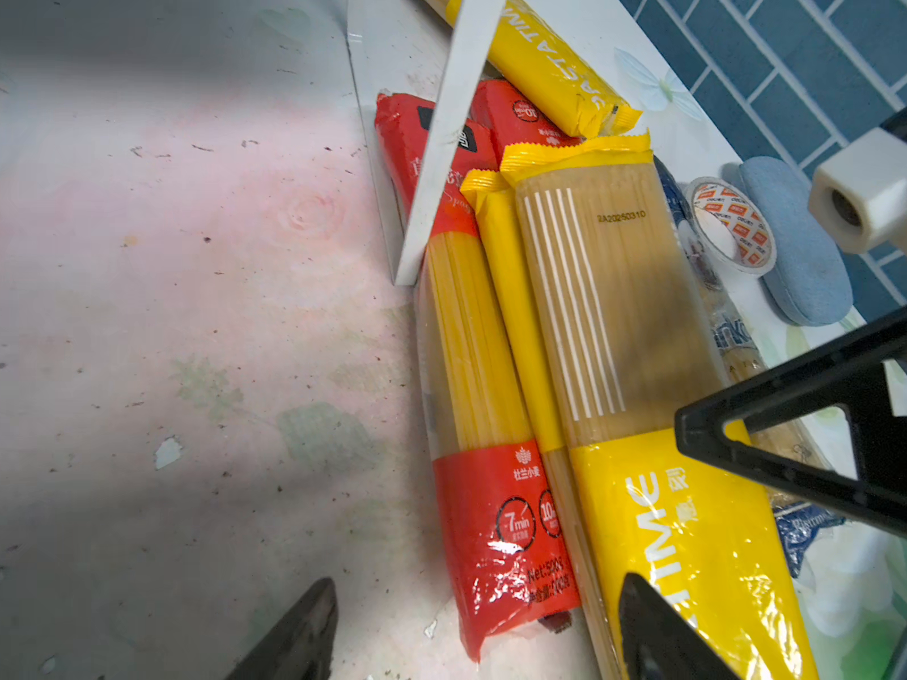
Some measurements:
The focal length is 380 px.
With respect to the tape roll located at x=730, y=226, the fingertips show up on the left side of the frame.
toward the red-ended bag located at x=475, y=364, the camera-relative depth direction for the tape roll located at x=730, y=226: closer
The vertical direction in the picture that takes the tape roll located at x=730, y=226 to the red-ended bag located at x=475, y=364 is down.
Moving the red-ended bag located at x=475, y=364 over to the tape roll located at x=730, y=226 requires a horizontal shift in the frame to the right.
